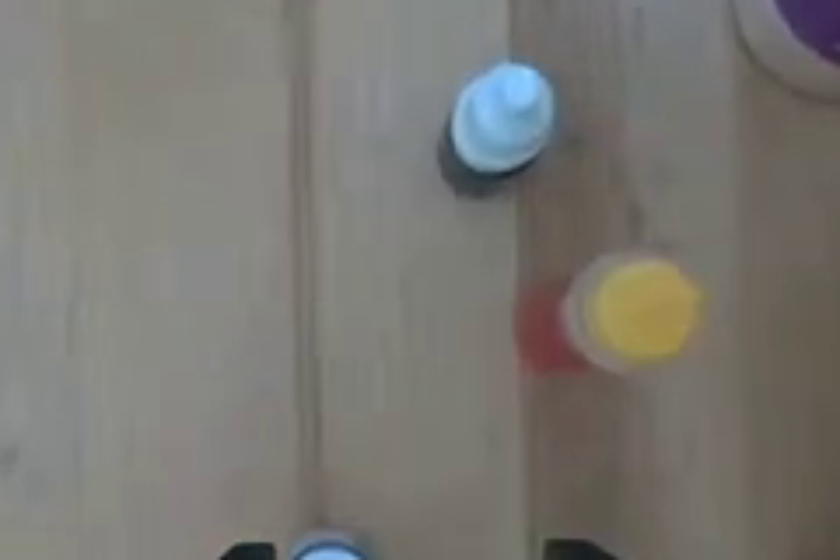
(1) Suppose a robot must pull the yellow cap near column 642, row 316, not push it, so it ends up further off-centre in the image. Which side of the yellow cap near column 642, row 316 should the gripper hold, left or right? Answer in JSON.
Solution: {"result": "right"}
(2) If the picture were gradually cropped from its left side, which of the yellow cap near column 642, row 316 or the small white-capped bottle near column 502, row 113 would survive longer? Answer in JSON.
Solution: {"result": "the yellow cap"}
